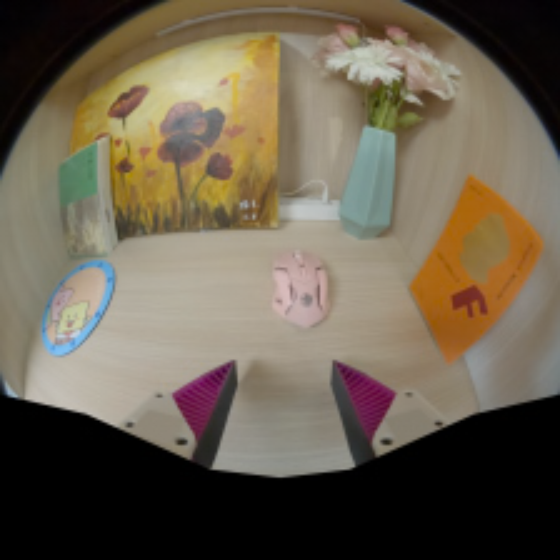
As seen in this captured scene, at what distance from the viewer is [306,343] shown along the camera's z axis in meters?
0.224

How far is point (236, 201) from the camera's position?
34.3cm

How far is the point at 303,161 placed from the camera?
394mm

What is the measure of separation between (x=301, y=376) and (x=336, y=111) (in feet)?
1.470

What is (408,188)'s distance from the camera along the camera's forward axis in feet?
1.056

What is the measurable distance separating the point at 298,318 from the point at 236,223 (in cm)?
21.7

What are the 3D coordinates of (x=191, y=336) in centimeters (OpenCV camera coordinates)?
(-9.9, 6.3, 22.4)

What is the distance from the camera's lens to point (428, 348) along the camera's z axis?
21.2cm

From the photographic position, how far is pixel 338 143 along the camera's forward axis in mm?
369

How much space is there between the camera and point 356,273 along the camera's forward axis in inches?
12.13

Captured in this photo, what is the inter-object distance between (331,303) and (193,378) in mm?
181

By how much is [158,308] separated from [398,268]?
36.1cm

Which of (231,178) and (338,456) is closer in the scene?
(338,456)

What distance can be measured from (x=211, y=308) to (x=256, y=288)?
6.3 centimetres

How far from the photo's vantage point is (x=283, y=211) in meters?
0.399

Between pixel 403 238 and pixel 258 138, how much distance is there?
0.309 meters

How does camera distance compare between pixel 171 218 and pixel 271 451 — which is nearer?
pixel 271 451

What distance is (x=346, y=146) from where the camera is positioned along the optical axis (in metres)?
0.372

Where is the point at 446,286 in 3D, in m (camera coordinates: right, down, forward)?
(0.201, 0.008, 0.209)

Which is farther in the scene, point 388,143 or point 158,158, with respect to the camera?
point 158,158

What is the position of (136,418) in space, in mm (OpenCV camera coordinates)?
(-68, 65, 68)

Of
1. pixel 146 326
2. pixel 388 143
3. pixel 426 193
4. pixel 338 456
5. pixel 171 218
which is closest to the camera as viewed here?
pixel 338 456

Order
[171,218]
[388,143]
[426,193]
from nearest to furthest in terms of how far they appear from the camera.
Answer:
[388,143] → [426,193] → [171,218]
